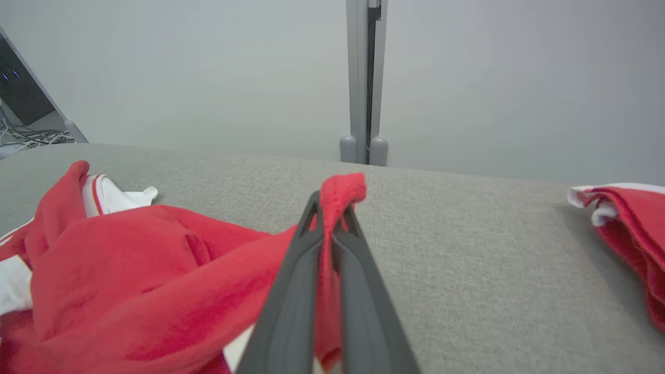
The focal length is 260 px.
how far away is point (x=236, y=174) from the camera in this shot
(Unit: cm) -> Roughly 30.1cm.
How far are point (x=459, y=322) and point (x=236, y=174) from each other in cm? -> Looks like 26.1cm.
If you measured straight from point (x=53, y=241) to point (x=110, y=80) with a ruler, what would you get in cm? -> 68.6cm
